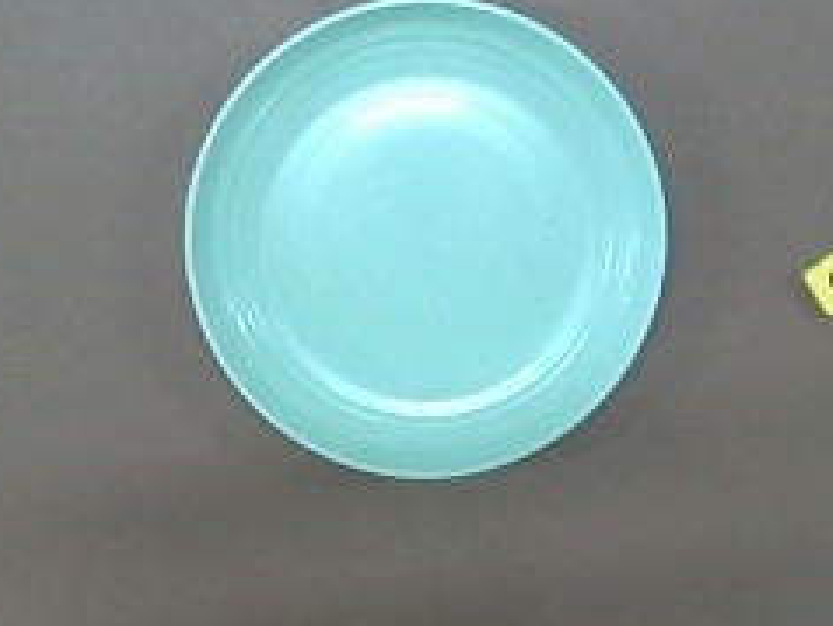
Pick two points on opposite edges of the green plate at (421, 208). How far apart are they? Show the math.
True size ≈ 19.6 cm
Edge pixels: (187, 237), (663, 237)
Size in pixels = 663 - 187 = 476 px
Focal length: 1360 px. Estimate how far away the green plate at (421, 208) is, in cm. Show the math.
Depth = focal length × true size / size in pixels = 1360 × 19.6 / 476 = 56.0 cm
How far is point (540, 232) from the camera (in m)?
0.573
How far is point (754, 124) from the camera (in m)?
0.573
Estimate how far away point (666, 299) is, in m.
0.587
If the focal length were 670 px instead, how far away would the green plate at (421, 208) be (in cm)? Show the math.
Depth = focal length × true size / size in pixels = 670 × 19.6 / 476 = 27.6 cm
